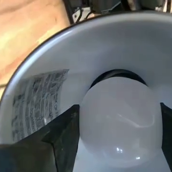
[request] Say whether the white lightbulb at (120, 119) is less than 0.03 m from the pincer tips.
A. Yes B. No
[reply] A
